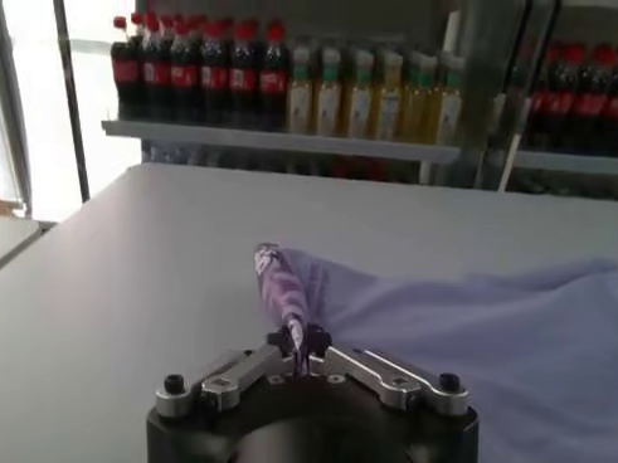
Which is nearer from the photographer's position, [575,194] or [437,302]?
[437,302]

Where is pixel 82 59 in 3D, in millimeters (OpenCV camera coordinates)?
(-865, -656, 1515)

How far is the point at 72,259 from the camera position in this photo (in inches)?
12.14

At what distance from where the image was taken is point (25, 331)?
23.5 centimetres

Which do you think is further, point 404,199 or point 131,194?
point 404,199

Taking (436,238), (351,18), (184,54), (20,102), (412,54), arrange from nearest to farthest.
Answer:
(436,238)
(184,54)
(412,54)
(351,18)
(20,102)

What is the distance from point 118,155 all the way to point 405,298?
64.67 inches

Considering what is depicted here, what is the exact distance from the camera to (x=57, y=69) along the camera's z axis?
5.111 feet

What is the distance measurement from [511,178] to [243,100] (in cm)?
86.0

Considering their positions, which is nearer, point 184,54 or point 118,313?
point 118,313

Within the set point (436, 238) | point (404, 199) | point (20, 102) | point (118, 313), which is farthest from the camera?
point (20, 102)

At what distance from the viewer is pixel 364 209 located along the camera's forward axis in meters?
0.456

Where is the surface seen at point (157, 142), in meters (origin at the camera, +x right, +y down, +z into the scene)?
(-0.483, -0.282, 1.291)

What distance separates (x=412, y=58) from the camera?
1041 millimetres

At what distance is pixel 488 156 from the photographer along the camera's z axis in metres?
0.971

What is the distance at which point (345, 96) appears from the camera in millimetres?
1033

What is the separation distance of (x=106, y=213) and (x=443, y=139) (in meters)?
0.877

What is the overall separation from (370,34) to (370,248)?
1094 millimetres

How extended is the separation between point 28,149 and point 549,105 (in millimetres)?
1911

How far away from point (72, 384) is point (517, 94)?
0.968 m

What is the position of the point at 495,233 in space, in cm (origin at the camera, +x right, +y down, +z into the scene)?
(18.7, 0.2, 43.6)

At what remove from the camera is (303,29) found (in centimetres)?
125.9

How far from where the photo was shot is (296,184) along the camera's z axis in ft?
1.659
